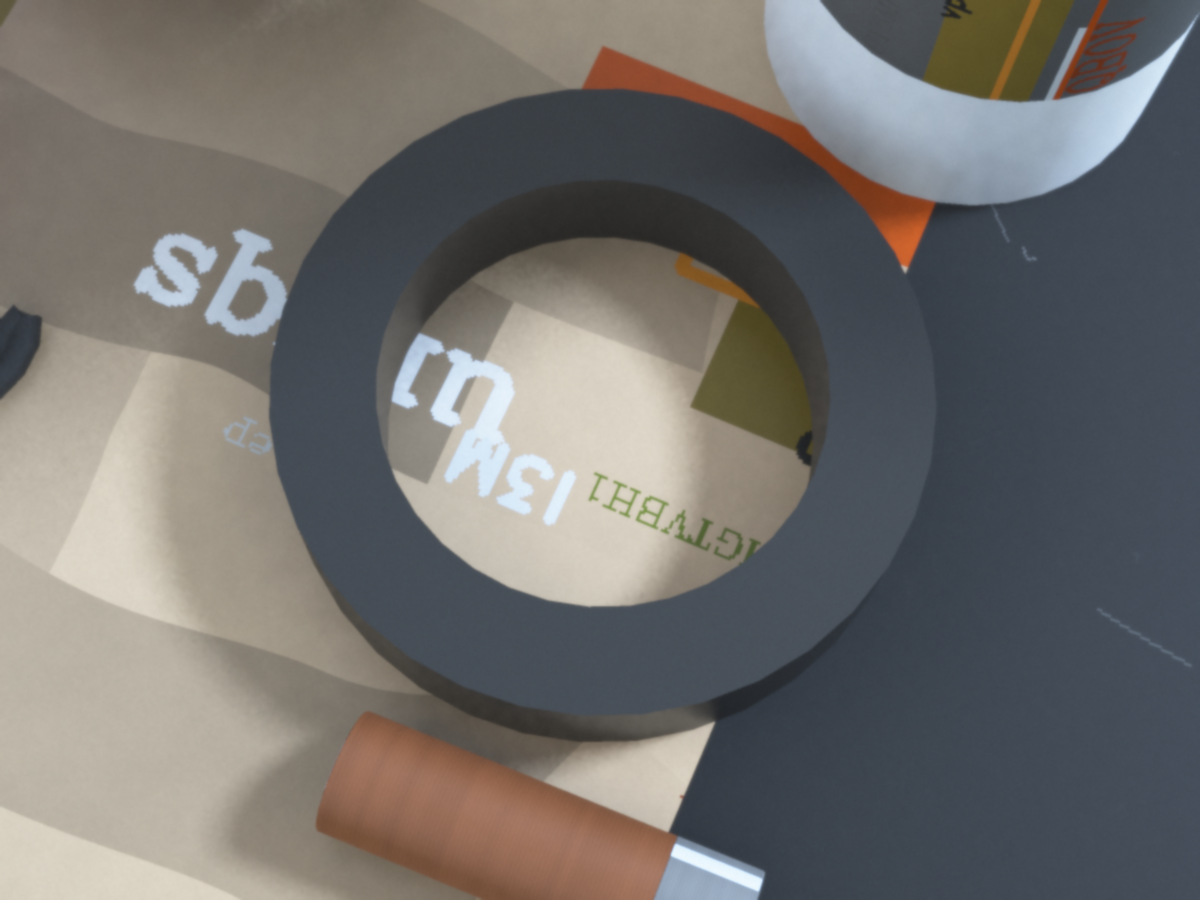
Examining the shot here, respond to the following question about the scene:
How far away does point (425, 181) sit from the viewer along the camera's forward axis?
1.128ft

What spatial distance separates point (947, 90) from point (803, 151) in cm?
4.5

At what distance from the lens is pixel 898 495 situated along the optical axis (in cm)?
32.8

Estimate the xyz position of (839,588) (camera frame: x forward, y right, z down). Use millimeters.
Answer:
(322, 39, 22)

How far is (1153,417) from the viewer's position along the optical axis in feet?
1.178

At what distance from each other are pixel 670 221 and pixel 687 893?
0.119 m

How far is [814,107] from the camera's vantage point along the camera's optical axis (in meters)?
0.366

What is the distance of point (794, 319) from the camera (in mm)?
350

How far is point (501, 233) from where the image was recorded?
0.355 meters

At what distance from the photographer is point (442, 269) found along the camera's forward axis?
0.350 meters

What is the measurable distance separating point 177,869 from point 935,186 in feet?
0.592

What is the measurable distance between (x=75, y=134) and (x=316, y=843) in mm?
140

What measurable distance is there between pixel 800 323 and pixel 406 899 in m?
0.119

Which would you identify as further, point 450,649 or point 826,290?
point 826,290

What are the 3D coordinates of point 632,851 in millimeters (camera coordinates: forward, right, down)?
(312, 5, 63)

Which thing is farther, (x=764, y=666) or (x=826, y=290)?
(x=826, y=290)

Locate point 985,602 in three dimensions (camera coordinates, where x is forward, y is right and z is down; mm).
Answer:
(347, 67, 27)

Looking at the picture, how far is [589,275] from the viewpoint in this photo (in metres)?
0.365

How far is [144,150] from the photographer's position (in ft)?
1.218
